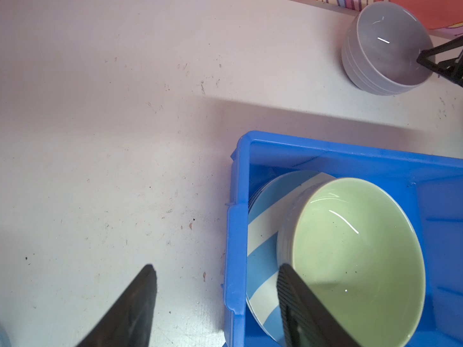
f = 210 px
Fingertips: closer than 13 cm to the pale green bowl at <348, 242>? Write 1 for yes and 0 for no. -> 0
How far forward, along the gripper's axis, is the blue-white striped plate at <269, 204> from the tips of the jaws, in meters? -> About 0.15 m along the axis.
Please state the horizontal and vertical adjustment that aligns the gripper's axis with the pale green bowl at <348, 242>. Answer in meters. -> Go 0.17 m right and 0.13 m down.
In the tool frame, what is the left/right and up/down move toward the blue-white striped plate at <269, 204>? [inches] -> It's 3 in right and 3 in down.
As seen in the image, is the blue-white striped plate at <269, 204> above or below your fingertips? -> The blue-white striped plate at <269, 204> appears above the fingertips in the image.
